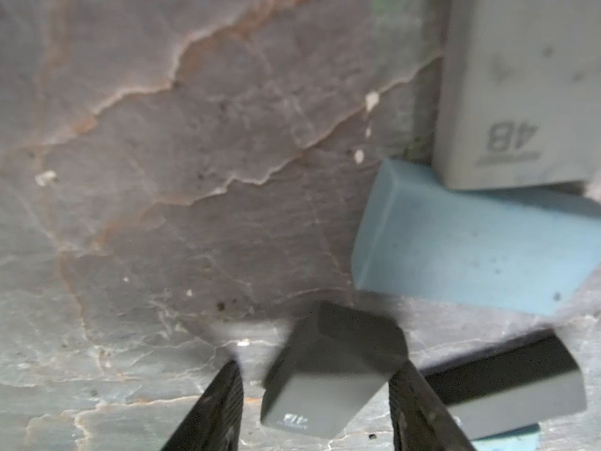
Q: How much distance separates the camera from the surface at (336, 268)?
A) 7.3 cm B) 12.8 cm C) 2.4 cm D) 4.2 cm
A: A
Q: How much distance separates the camera from the dark grey eraser near (325, 387)?
A) 2.4 cm B) 4.5 cm C) 1.3 cm D) 8.2 cm
A: D
Q: How much distance separates the camera from the surface at (195, 412)?
A) 11.2 cm B) 7.7 cm
A: B
Q: How much distance separates the camera from the marbled table near (111, 129)?
A) 5.6 cm B) 2.8 cm C) 7.9 cm D) 3.9 cm
A: A
Q: How much distance separates the camera from the light-blue eraser near (475, 250)?
A) 5.7 cm B) 3.9 cm C) 8.5 cm
A: A
Q: How much distance separates the camera from the surface at (589, 80)?
A) 2.0 cm B) 4.0 cm
A: B
